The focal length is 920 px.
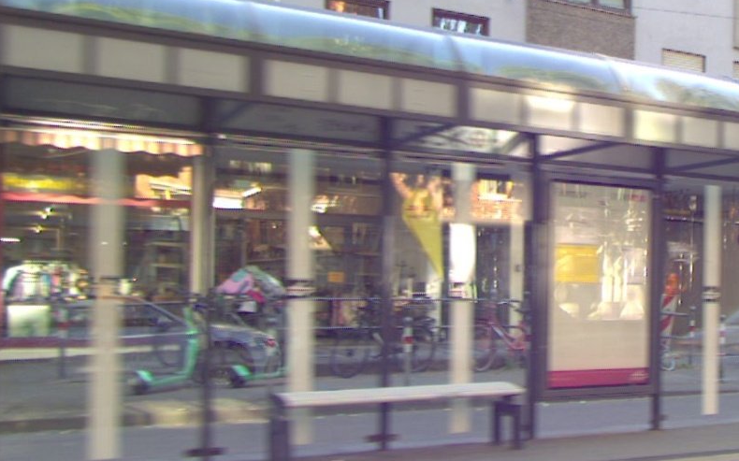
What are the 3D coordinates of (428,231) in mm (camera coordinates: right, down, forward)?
(1099, 15, 16803)

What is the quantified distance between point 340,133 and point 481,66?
1515 millimetres

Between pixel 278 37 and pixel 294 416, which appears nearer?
pixel 278 37

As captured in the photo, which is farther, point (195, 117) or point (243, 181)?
point (243, 181)

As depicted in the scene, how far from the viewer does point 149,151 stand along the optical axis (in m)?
17.1

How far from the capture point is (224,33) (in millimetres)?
5507

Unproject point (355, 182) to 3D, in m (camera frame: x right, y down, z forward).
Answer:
(-0.26, -1.00, 20.92)

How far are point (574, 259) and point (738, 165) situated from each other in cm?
213

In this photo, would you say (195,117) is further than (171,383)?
No

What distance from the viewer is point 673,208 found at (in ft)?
82.3

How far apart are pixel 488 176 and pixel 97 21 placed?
13988mm

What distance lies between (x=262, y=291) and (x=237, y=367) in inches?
124

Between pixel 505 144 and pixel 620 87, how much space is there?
1462mm

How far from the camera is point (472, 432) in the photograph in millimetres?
7382

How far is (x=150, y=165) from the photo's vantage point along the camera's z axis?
19217 mm

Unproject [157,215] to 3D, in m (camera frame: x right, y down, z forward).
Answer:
(-4.29, -0.27, 20.48)

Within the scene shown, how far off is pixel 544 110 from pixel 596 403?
18.5ft

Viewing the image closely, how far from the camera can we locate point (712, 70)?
23.7 ft

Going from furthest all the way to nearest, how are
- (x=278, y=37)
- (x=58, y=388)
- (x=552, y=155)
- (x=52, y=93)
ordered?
(x=58, y=388) > (x=552, y=155) > (x=52, y=93) > (x=278, y=37)

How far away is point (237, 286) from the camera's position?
50.2ft

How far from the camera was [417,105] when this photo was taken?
5.81 meters

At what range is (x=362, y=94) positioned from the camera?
18.8 ft

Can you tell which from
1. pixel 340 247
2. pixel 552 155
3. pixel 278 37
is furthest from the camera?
pixel 340 247
